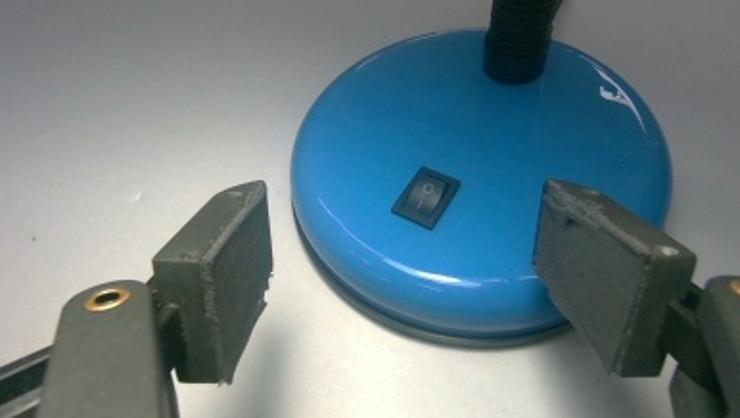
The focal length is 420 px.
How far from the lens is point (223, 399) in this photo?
134 millimetres

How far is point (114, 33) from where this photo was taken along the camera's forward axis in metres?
0.270

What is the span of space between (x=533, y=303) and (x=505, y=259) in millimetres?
15

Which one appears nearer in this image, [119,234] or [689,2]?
[119,234]

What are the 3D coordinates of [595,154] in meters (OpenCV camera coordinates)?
(0.077, -0.019, 0.141)

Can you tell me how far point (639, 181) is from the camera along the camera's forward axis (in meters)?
0.134

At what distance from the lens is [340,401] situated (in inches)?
5.11

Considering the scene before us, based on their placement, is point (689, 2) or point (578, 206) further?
point (689, 2)

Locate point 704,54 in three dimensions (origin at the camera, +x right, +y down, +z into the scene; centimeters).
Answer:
(16.1, -7.4, 19.8)

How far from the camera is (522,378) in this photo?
127mm

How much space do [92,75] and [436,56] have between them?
0.204m

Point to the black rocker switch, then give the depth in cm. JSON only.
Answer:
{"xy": [426, 196], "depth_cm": 13.6}

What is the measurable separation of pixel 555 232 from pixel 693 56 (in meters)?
0.172

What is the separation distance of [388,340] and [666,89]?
170 mm

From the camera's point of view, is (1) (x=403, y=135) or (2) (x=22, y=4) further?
(2) (x=22, y=4)

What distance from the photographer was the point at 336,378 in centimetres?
13.4

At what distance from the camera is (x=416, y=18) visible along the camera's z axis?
0.241m

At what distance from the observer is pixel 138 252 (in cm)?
17.0
